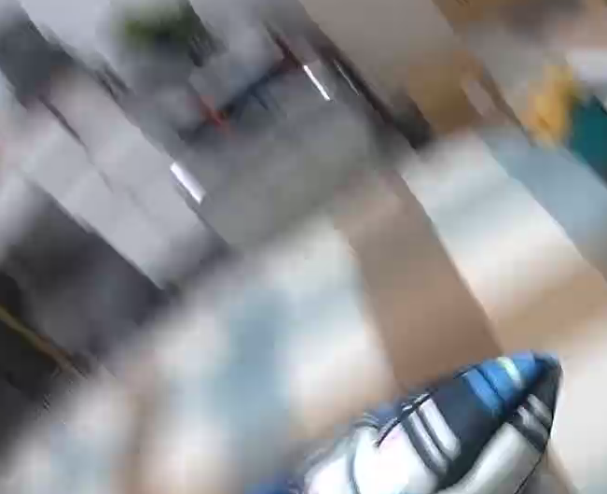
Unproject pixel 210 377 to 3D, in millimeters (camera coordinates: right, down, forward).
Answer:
(-63, 85, 374)

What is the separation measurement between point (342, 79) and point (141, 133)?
0.522 metres

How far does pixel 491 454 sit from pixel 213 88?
3.803 ft

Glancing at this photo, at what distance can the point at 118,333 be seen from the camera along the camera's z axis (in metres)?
1.742

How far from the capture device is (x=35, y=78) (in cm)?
140.1

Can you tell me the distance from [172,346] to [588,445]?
0.338 meters

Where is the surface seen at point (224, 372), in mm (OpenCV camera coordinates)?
(-52, 80, 367)

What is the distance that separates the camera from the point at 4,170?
4.670ft

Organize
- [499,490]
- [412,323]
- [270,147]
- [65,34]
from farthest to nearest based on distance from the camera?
1. [65,34]
2. [270,147]
3. [412,323]
4. [499,490]

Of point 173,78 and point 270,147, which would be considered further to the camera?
point 173,78

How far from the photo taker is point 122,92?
148.6cm

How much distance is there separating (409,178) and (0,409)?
196.5cm

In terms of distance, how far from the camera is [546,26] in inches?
55.34

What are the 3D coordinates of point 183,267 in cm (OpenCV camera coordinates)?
(-34.0, 4.9, 161.5)

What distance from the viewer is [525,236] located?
0.913 ft

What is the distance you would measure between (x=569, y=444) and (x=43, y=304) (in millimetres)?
1910

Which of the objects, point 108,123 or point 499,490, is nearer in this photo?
point 499,490

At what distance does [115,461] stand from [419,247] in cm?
26.2

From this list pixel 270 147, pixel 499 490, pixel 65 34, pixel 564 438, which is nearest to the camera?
pixel 499 490

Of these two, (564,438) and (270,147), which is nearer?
(564,438)

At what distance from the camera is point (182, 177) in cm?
128.6

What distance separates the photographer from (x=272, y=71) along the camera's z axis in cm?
116.2

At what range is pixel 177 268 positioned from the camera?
162.1cm
